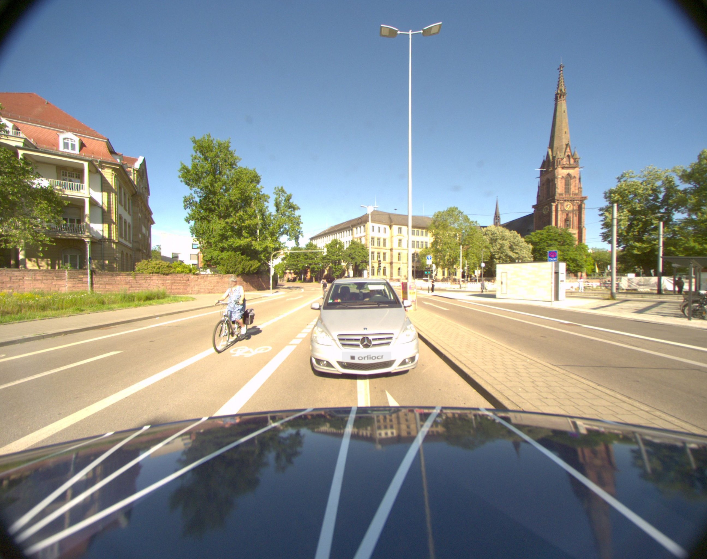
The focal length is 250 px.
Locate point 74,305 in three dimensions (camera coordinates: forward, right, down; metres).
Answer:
(12.49, -14.13, 1.16)

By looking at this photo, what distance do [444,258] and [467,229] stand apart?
870cm

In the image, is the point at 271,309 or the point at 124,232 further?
the point at 124,232

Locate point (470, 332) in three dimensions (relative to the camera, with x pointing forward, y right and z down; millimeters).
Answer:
(7674, 3562, 1534)

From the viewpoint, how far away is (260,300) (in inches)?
878

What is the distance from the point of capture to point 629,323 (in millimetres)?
9370

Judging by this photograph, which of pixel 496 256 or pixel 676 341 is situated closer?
pixel 676 341

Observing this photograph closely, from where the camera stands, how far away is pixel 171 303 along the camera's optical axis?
656 inches

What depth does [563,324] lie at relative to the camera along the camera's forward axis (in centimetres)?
948

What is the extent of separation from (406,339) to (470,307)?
12895mm

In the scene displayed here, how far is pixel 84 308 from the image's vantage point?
12741 millimetres

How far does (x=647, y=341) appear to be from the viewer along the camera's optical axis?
7.01 meters

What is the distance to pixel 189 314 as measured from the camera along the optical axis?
539 inches

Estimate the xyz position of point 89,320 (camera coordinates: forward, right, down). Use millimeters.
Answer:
(10569, -11319, 1619)

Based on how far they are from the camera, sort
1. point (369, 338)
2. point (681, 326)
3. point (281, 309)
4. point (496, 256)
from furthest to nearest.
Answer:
point (496, 256) → point (281, 309) → point (681, 326) → point (369, 338)

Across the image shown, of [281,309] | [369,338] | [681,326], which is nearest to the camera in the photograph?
[369,338]

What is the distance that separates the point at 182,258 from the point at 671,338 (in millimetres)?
93803

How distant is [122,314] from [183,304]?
440cm

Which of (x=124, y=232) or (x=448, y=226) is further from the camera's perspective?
(x=448, y=226)

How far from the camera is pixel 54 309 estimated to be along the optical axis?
1149 cm

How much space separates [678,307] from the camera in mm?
10876

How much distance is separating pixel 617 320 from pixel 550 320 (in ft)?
8.27

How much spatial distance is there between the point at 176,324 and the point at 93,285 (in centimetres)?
1725
